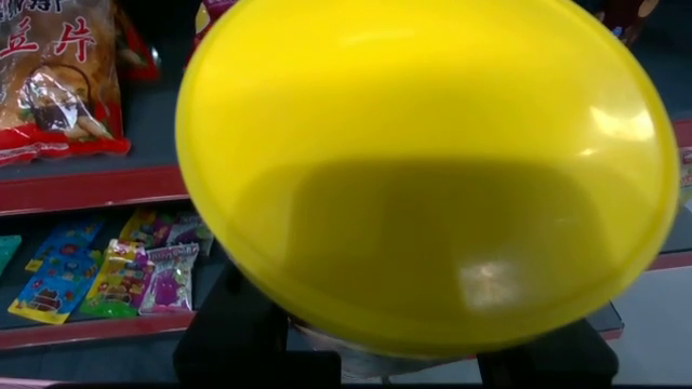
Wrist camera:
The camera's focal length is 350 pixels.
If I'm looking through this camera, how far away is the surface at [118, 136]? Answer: Approximately 390 mm
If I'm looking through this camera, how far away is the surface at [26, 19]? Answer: Approximately 385 mm
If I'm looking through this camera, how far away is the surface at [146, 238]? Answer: Approximately 774 mm
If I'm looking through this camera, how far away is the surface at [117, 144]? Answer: Approximately 380 mm
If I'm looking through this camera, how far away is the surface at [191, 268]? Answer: Approximately 714 mm
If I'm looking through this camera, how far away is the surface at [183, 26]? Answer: Approximately 538 mm
